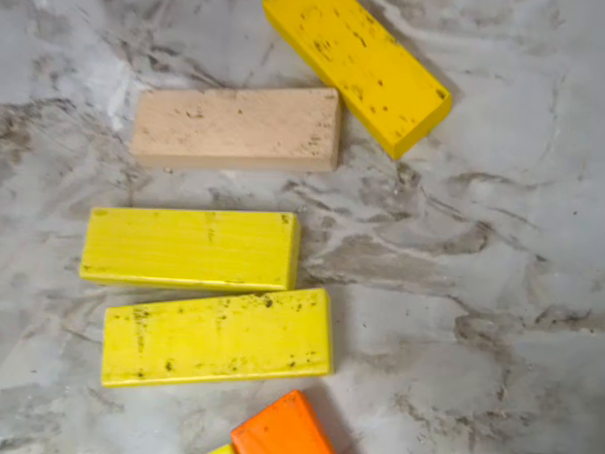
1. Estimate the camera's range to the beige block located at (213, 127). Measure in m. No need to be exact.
0.23 meters.
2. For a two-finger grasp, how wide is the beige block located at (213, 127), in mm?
32 millimeters.
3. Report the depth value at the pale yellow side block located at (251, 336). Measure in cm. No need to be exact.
20 centimeters.
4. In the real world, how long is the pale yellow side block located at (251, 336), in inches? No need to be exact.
4 inches.
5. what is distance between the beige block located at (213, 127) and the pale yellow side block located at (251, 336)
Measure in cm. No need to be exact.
9 centimeters.
